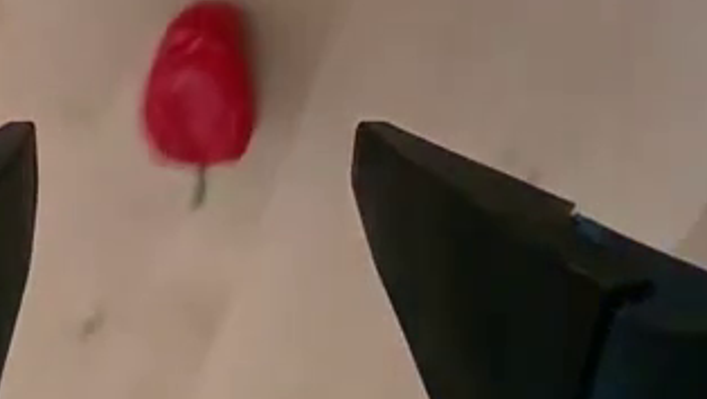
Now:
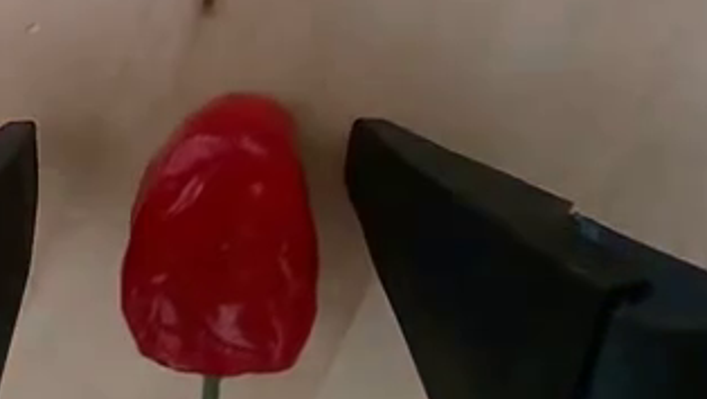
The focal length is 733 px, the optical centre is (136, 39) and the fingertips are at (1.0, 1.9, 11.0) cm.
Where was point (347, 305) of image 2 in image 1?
[297, 104]
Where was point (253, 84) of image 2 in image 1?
out of view
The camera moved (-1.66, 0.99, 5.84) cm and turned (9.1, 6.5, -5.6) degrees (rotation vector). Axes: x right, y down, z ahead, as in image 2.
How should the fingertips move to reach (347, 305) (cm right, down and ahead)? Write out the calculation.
In image 1: (297, 104)
Lens distortion: small
Without the rotation = (297, 104) rotated by (-9.1, -6.5, 5.6) degrees = (202, 233)
Shift in x = 202 - 347 = -145 px
Pixels from centre = 202 - 136 = 66 px
Depth = (focal length * move right - pixels from centre * move ahead) / shift = (733 * (-1.66) - 66 * 5.84) / (-145) = (-1216.78 - 385.44) / (-145) = -1602.22 / (-145) = 11.0 cm
Right of the camera = (x - centre x) * depth / focal length = (347 - 136) * 11.0 / 733 = 3.2 cm
Down from the camera = (y - centre y) * depth / focal length = (305 - 39) * 11.0 / 733 = 4.0 cm
Offset = (right, down, depth) - fingertips = (3.2, 4.0, 11.0) - (1.0, 1.9, 11.0) = (2.2, 2.1, 0.0) cm
Between the fingers? no
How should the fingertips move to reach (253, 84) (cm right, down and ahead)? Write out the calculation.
In image 1: out of view, so can't triangulate
Depth by eye ~ 9.9 cm
Right of the camera = (x - centre x) * depth / focal length = (253 - 136) * 9.9 / 733 = 1.6 cm
Down from the camera = (y - centre y) * depth / focal length = (84 - 39) * 9.9 / 733 = 0.6 cm
Offset = (right, down, depth) - fingertips = (1.6, 0.6, 9.9) - (1.0, 1.9, 11.0) = (0.6, -1.3, -1.1) cm
Between the fingers? maybe
